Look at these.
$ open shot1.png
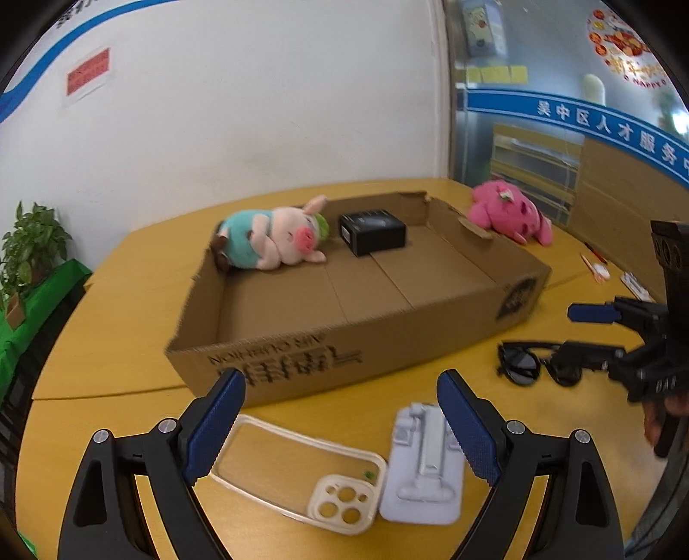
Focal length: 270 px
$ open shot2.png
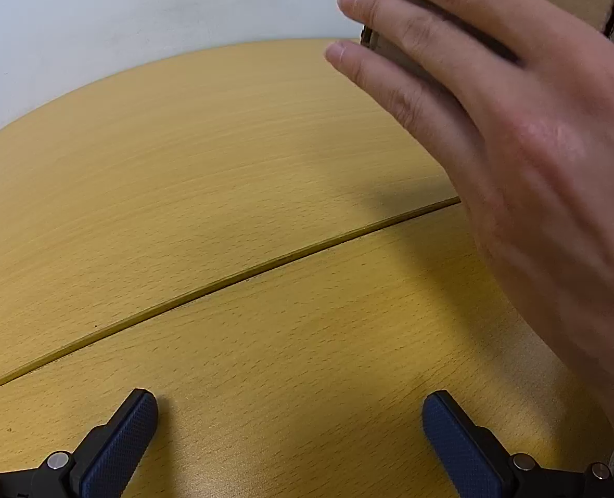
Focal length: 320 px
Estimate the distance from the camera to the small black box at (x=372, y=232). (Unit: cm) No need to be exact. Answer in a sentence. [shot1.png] The depth of the small black box at (x=372, y=232) is 44 centimeters.
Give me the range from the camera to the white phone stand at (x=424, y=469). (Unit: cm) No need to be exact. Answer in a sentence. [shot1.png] The white phone stand at (x=424, y=469) appears at a camera distance of 17 centimeters.
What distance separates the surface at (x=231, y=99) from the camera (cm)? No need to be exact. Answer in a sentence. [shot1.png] Relative to the camera, the surface at (x=231, y=99) sits at a depth of 67 centimeters.
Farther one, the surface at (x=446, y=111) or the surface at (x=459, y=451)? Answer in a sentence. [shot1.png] Of the two, the surface at (x=446, y=111) and the surface at (x=459, y=451), the farther is the surface at (x=446, y=111).
